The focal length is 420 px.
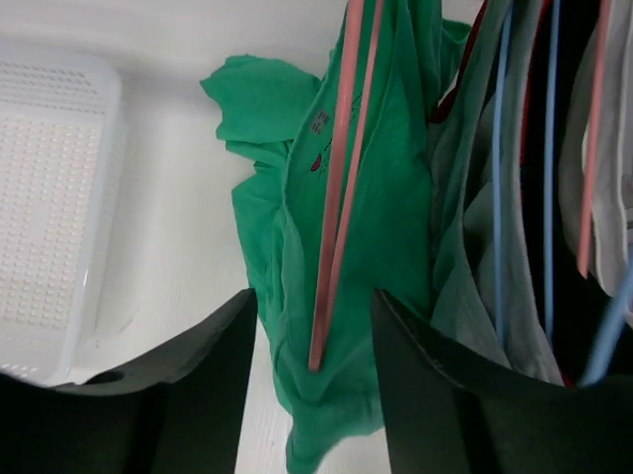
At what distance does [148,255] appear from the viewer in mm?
512

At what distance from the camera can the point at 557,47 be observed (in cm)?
22.7

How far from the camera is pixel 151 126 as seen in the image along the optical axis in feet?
1.74

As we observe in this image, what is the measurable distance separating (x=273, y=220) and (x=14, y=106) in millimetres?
360

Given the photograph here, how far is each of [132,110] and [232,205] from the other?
181 millimetres

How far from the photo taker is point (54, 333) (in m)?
0.50

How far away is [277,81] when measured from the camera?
0.48 meters

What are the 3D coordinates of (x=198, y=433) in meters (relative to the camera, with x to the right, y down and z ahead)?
(-0.023, 0.038, 0.079)

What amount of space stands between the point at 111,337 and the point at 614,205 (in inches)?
20.46

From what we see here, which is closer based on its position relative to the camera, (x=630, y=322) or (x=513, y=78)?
(x=630, y=322)

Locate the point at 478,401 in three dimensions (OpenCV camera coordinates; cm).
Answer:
(2.0, 2.1, 5.2)

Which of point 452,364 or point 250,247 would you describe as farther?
point 250,247

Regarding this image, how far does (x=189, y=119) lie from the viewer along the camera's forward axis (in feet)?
1.74

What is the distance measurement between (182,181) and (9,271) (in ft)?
0.79

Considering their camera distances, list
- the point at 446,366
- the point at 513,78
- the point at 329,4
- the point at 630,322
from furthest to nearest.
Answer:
the point at 329,4 → the point at 513,78 → the point at 630,322 → the point at 446,366

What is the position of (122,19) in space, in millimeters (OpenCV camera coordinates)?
(-252, -283, 547)

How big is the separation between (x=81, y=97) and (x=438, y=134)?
0.40 meters

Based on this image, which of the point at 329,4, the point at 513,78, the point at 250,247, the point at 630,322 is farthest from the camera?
the point at 329,4

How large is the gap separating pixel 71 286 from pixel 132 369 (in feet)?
1.65

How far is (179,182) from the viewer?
1.708 feet

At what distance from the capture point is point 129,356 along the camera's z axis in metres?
0.50

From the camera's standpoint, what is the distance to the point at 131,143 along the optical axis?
52.8 centimetres
